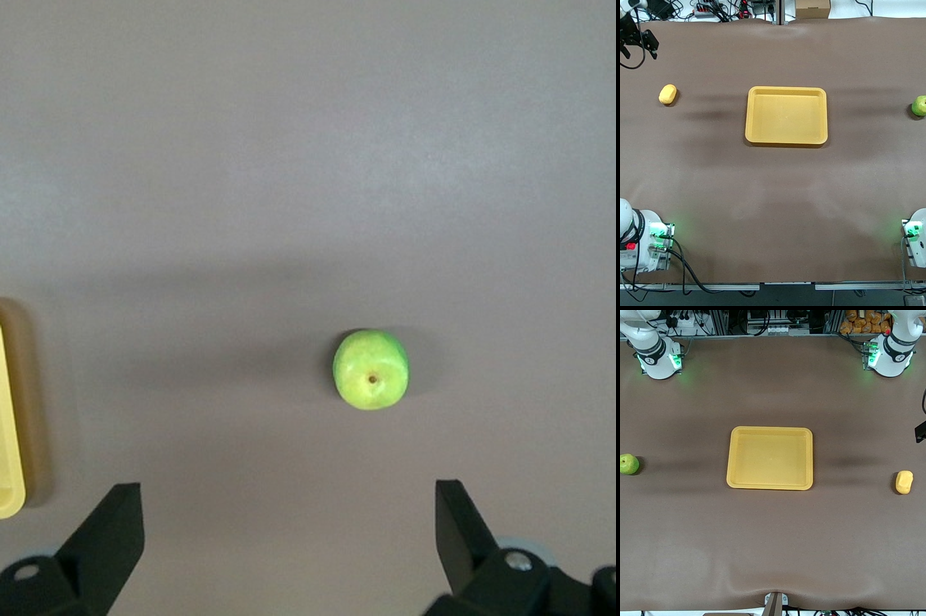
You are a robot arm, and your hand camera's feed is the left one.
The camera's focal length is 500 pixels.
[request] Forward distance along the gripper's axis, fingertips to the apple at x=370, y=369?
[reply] About 33 cm.
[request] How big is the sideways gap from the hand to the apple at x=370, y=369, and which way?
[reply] 6 cm right or so.
